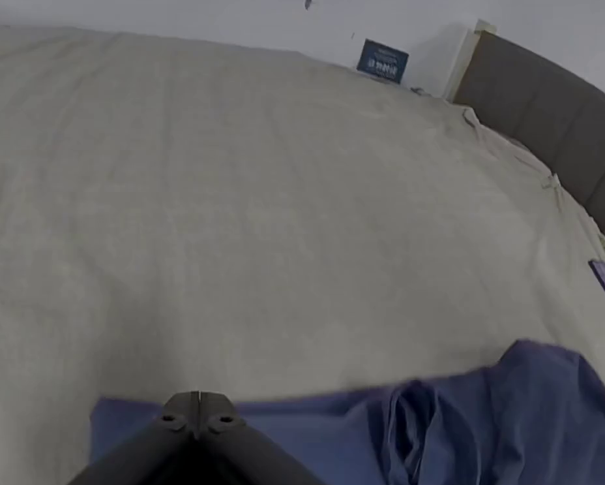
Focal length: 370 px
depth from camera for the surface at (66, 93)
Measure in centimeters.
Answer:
39.4
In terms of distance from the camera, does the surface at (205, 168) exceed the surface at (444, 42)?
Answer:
no
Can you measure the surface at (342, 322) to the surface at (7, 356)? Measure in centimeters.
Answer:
23.0
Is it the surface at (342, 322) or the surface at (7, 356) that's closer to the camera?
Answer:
surface at (7, 356)
